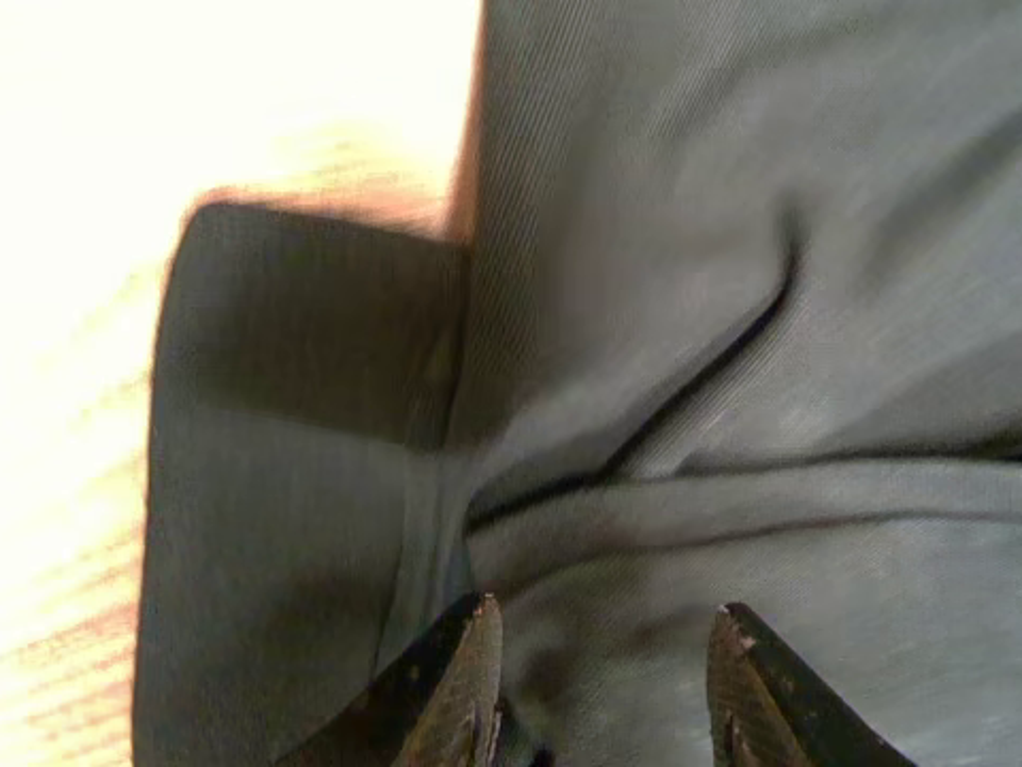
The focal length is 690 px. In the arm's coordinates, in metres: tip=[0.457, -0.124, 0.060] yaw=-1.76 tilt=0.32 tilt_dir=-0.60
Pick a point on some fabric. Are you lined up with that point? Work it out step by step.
Fabric: pixel (878, 258)
Where the gripper would land: (569, 489)
Offset right in the image ≈ 0.069 m
Offset up in the image ≈ 0.053 m
Image right, in the arm's axes = (cos(yaw), sin(yaw)) = (cos(-1.76), sin(-1.76)) = (-0.188, -0.982)
Image up, in the arm's axes = (-sin(yaw), cos(yaw)) = (0.982, -0.188)
Move = offset right * image right + offset up * image up = 0.069 * (-0.188, -0.982) + 0.053 * (0.982, -0.188) = (0.039, -0.078) m
New position = tip + move = (0.457, -0.124) + (0.039, -0.078) = (0.496, -0.202) m
Length of the move = sqrt(0.039^2 + (-0.078)^2) = 0.087 m
Lined up (within 0.02 m)? 0.087 >= 0.02, so no
